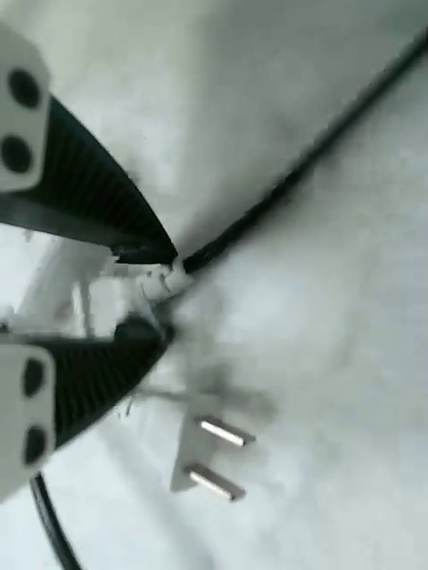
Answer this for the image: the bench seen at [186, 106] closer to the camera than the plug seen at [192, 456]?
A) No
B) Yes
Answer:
A) No
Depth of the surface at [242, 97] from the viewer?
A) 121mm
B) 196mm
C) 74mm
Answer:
A) 121mm
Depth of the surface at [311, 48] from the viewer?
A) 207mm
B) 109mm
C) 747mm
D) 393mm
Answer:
B) 109mm
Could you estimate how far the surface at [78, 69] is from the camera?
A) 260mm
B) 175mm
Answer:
B) 175mm
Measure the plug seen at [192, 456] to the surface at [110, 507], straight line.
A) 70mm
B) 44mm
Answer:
B) 44mm
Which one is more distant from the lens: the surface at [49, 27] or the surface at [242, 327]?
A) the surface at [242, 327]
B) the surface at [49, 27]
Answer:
B) the surface at [49, 27]
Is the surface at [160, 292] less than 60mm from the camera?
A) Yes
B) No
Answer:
B) No
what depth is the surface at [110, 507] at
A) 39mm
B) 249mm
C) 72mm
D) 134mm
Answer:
D) 134mm
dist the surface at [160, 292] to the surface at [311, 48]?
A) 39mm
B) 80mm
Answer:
B) 80mm
